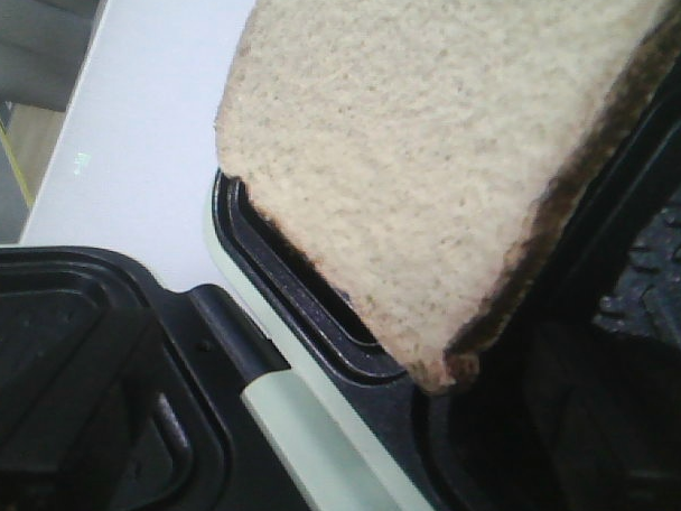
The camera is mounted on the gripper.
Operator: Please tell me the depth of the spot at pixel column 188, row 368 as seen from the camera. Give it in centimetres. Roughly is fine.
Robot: 18 centimetres.
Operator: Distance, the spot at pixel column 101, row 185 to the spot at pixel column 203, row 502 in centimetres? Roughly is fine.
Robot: Close to 36 centimetres.
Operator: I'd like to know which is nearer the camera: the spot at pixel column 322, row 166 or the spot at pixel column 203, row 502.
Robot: The spot at pixel column 203, row 502 is nearer the lens.
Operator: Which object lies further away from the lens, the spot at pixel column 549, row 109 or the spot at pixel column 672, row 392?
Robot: The farther one is the spot at pixel column 549, row 109.
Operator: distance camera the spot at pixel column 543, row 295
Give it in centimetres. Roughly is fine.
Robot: About 13 centimetres from the camera.
